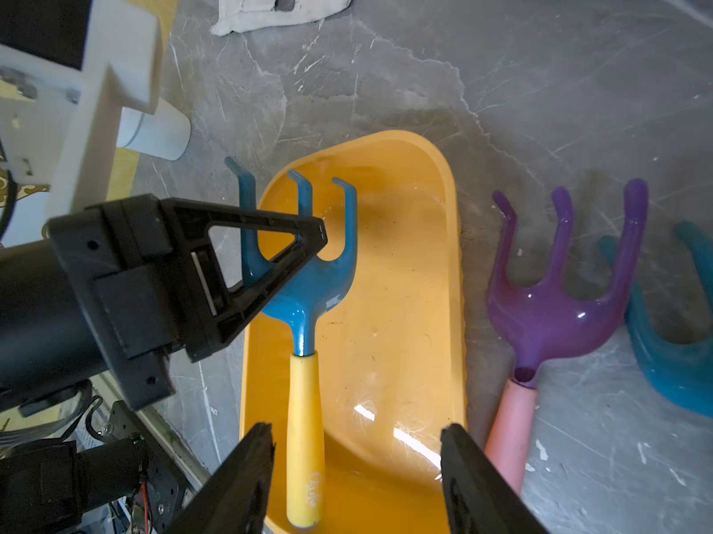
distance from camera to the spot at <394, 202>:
0.254m.
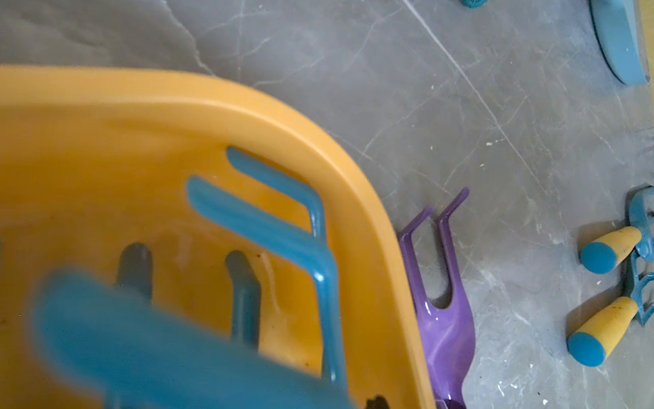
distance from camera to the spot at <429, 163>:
0.196m.
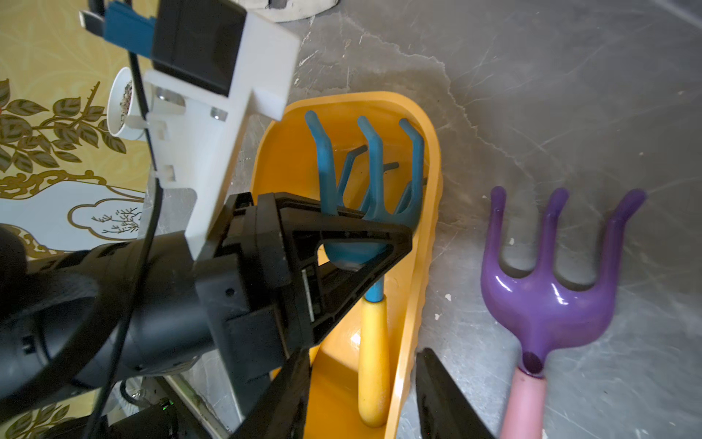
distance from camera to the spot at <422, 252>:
0.144m.
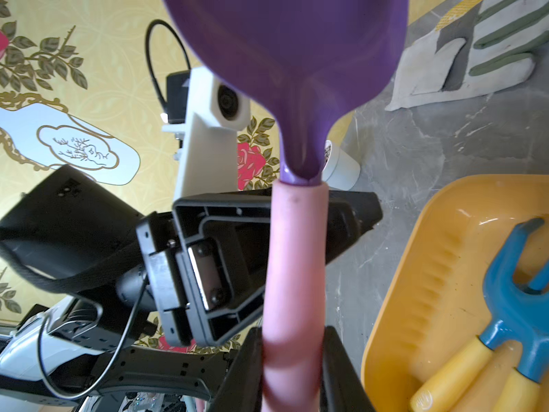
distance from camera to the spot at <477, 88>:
0.299m.
